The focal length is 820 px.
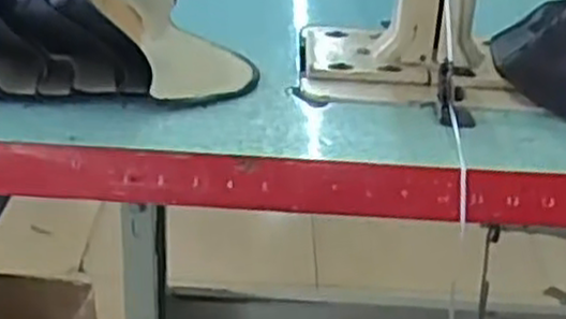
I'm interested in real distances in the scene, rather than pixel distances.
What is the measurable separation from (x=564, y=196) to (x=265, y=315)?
2.114 feet

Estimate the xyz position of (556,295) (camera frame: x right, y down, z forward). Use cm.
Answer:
(55.8, 27.7, 169.1)

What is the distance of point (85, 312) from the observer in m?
1.167

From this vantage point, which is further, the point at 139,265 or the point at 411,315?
the point at 411,315

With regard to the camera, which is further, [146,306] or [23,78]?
[146,306]

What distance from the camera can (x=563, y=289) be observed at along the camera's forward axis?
1.689 m

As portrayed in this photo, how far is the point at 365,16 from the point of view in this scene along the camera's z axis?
3.393 feet

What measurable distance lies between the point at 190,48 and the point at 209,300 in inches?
20.75

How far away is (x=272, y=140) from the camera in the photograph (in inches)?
24.05

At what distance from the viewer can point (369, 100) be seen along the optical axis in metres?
0.683

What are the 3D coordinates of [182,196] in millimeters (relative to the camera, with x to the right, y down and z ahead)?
(-73, 26, 595)

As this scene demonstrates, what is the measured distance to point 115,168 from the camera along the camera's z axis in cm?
59.0

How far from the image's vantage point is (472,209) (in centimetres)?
60.0

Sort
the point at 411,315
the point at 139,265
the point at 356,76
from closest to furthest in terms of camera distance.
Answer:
the point at 356,76 < the point at 139,265 < the point at 411,315

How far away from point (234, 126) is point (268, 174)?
5.8 centimetres

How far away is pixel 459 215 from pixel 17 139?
0.328 meters

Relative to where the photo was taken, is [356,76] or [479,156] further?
[356,76]

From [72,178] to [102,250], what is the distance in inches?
42.09

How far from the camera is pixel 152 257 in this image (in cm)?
100.8

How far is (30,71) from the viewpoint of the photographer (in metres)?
0.626

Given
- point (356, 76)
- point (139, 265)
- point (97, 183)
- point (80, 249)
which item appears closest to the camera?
point (97, 183)

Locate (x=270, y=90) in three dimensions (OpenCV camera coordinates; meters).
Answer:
(-0.010, -0.058, 0.688)

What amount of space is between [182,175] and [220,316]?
62.2 centimetres
